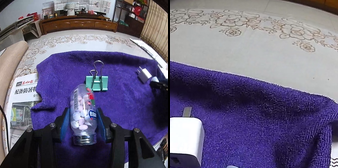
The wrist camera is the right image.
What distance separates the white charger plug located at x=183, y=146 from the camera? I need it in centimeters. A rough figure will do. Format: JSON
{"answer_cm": 10}

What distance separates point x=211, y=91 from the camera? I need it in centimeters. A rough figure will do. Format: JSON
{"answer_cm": 14}

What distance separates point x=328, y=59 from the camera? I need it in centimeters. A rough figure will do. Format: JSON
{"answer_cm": 25}

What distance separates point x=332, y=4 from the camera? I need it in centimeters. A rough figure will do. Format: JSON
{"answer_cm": 158}

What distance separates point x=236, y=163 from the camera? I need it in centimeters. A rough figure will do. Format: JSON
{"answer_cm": 12}

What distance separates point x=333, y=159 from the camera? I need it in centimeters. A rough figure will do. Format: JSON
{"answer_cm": 14}

